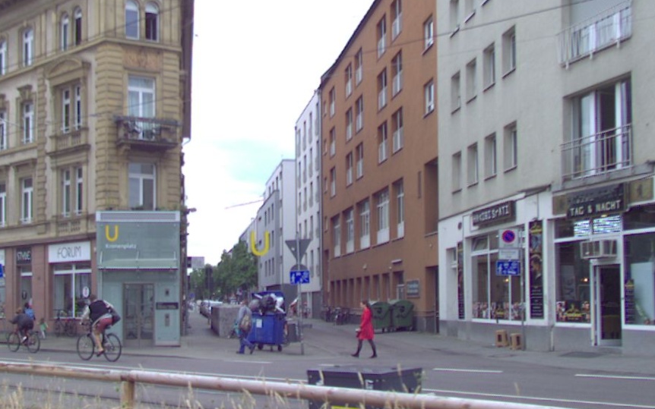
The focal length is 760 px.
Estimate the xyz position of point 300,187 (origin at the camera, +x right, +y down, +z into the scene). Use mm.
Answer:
(-2492, -1469, 67496)

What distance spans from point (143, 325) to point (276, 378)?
11.4 metres

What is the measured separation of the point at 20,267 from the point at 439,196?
18.8m

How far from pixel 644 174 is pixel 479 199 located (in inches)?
326

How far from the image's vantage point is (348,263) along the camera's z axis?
48790 millimetres

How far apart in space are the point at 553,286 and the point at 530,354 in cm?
205

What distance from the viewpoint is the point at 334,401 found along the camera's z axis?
11250 mm

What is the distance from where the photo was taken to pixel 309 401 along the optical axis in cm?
1109

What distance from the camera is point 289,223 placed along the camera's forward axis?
7943 cm

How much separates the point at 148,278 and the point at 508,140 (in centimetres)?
1262

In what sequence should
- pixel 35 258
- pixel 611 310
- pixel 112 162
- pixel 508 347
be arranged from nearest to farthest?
pixel 611 310 → pixel 508 347 → pixel 112 162 → pixel 35 258

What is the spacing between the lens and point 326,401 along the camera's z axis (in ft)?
35.9

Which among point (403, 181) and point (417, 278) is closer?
point (417, 278)

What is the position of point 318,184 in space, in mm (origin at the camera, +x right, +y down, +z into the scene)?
(-828, -1485, 58889)

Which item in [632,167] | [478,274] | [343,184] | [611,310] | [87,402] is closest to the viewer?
[87,402]

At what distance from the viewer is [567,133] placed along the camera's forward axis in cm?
2229

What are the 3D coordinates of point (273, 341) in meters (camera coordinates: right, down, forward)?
(-1.73, 4.28, 24.18)

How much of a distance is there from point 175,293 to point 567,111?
13021 mm

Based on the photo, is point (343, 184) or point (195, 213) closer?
point (195, 213)

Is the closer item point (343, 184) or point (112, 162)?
point (112, 162)

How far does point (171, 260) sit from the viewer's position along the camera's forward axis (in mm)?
25051

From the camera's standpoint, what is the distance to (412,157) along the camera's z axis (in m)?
36.1

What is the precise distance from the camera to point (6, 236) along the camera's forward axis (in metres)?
34.3
